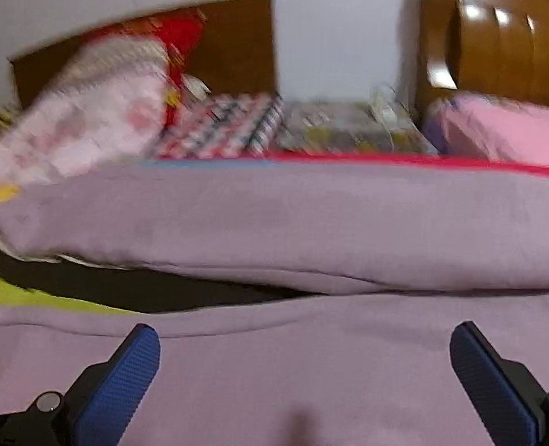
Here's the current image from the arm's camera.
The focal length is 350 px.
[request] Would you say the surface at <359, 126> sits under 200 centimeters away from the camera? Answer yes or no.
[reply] yes
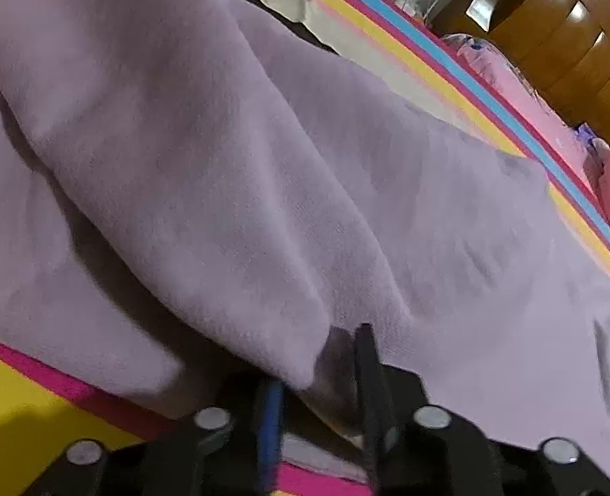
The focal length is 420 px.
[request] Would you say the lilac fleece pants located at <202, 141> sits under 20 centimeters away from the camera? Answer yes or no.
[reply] yes
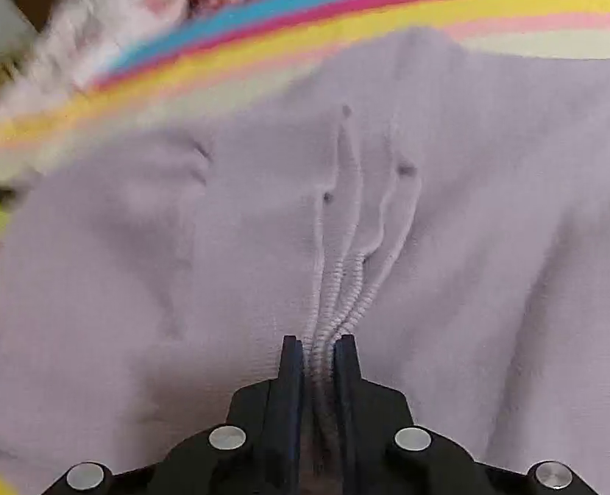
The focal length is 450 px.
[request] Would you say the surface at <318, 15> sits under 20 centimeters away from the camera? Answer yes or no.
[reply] no
